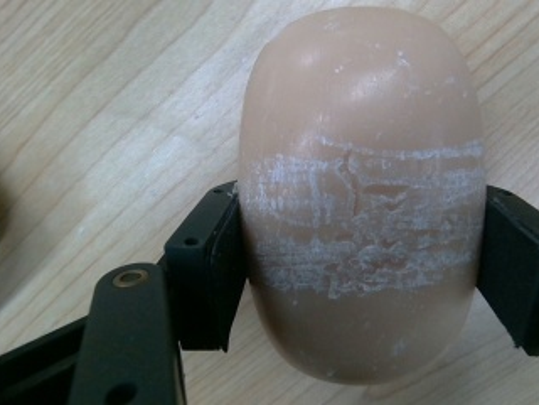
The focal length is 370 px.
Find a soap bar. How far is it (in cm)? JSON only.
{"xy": [362, 176], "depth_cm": 6.5}
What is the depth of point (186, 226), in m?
0.072
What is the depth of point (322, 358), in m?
0.076
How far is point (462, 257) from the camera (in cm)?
7.3
